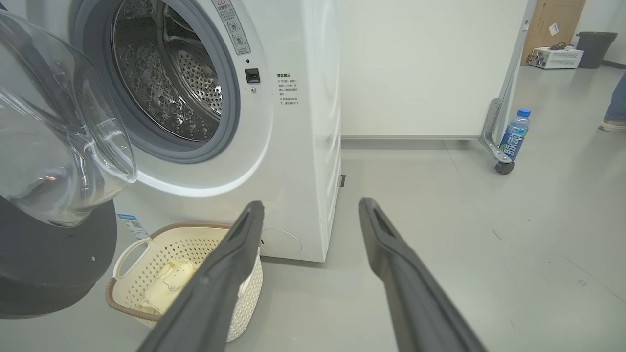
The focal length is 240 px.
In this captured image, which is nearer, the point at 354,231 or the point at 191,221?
the point at 191,221

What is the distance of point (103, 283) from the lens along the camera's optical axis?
0.611m

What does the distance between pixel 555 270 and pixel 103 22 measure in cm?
106.1

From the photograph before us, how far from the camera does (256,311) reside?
52.6 centimetres

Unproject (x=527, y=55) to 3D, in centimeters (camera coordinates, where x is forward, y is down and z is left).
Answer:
(217.0, -109.9, -199.6)

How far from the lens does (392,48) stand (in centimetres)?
86.1

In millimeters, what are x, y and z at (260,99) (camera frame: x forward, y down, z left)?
(396, -122, 84)

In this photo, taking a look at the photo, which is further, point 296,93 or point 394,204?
point 394,204

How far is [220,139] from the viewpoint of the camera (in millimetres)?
455

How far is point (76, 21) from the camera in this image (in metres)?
0.374

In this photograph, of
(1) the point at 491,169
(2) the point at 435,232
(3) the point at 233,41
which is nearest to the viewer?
(3) the point at 233,41

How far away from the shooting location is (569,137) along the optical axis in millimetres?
1037

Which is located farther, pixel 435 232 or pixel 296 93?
pixel 435 232

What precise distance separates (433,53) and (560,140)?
736 millimetres

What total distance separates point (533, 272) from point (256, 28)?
75.5 centimetres

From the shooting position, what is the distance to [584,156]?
0.904 m

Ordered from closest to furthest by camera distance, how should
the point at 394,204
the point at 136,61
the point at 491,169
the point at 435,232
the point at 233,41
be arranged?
the point at 233,41
the point at 136,61
the point at 435,232
the point at 394,204
the point at 491,169

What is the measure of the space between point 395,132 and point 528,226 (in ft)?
1.813

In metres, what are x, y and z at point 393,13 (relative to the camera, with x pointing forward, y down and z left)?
(0.804, -0.537, -0.275)

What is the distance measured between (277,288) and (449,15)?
974mm

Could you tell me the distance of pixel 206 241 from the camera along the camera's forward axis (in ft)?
1.952

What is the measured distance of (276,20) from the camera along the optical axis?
31.6 cm

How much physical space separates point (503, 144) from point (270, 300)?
3.255 feet
